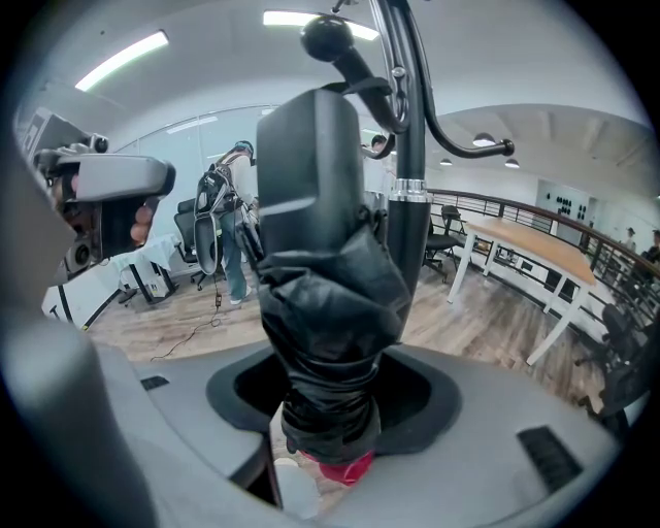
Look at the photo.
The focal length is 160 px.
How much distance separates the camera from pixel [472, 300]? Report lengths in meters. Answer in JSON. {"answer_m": 1.23}
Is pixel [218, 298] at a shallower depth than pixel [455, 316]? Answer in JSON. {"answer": false}
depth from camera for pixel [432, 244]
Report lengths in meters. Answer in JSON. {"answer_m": 1.45}
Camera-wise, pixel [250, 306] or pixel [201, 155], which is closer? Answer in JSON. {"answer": "pixel [250, 306]"}
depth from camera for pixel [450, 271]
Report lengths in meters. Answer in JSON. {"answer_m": 1.73}
